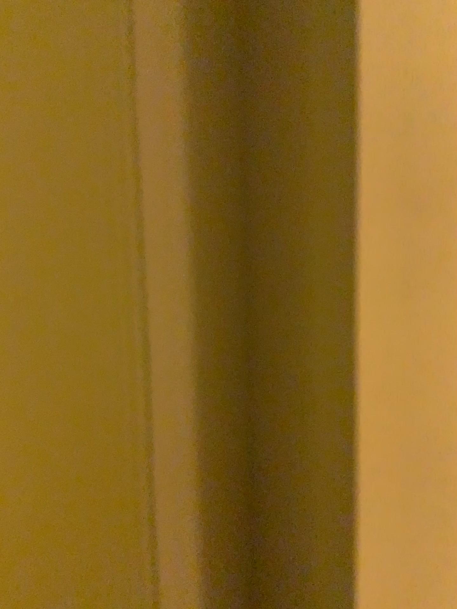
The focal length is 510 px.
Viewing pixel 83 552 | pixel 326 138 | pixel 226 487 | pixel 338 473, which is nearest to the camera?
pixel 326 138

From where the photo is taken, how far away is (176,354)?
0.51 meters

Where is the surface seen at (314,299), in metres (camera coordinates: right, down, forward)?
(0.08, 0.00, 0.50)

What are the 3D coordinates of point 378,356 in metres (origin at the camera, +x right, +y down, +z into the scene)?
(0.14, 0.06, 0.49)

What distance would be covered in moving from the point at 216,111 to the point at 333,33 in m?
0.13

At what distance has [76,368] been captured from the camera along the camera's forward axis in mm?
568

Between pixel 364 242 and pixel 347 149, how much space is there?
86 mm

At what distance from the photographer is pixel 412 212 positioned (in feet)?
1.97

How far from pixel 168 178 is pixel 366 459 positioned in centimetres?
36

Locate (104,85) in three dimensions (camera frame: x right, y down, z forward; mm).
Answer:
(-114, -196, 476)

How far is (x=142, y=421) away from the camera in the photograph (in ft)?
1.64

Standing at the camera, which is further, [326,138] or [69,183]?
[69,183]

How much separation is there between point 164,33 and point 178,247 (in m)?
0.19

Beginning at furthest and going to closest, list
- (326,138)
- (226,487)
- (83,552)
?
(83,552)
(226,487)
(326,138)

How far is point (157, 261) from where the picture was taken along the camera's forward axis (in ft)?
1.53

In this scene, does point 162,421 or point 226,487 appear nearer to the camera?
point 162,421

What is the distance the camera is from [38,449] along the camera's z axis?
65 centimetres

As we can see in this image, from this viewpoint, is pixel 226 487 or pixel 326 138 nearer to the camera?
pixel 326 138

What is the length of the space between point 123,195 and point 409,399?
42cm

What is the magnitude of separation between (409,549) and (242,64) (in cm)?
59

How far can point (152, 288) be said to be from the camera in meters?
0.47

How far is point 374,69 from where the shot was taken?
501mm

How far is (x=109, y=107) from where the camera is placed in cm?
47
